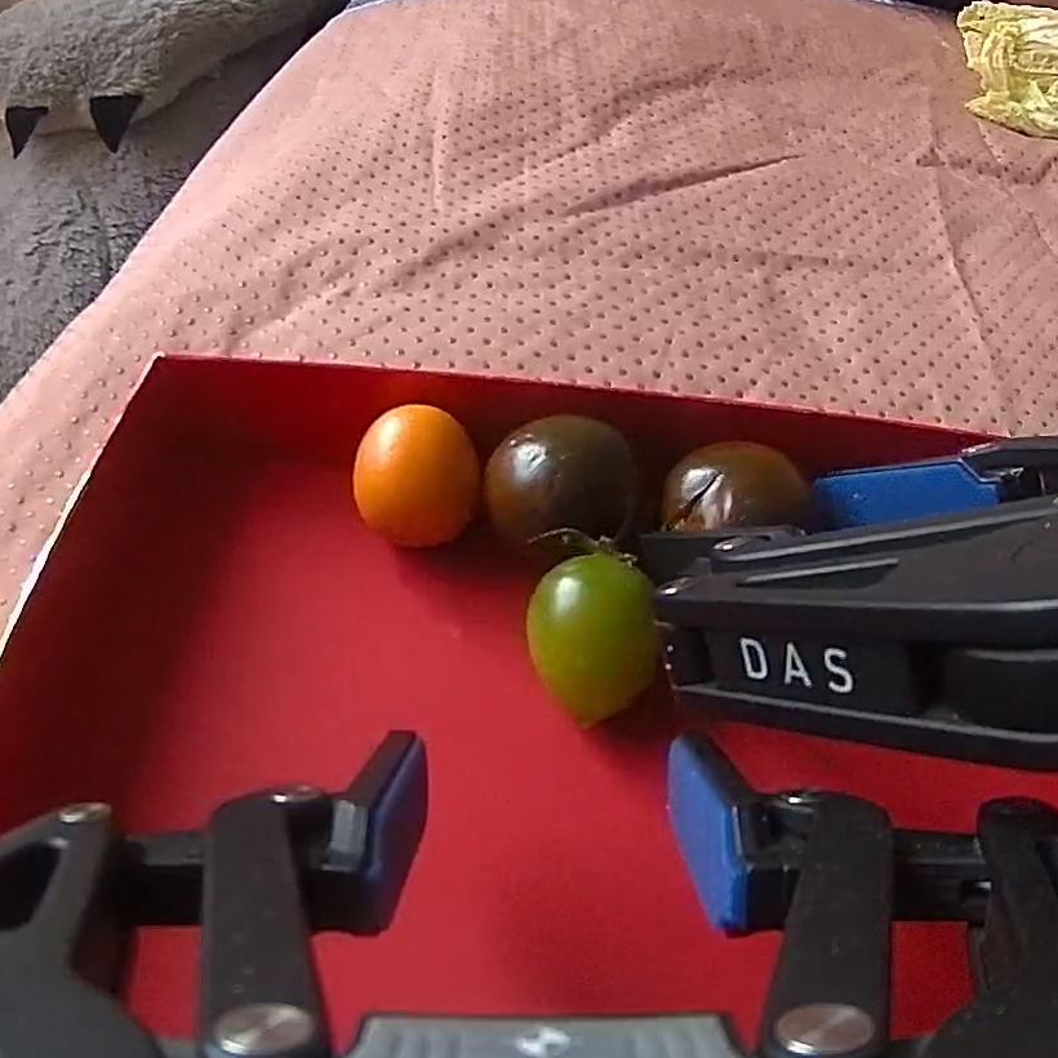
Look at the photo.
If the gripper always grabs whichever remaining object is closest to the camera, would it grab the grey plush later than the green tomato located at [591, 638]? yes
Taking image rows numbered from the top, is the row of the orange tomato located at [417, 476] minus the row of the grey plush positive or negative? positive
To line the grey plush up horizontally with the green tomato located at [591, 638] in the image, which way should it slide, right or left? right
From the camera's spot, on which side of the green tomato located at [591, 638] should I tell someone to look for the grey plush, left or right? left
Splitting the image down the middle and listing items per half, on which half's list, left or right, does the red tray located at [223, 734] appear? left
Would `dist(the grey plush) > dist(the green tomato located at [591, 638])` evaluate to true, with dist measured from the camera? yes
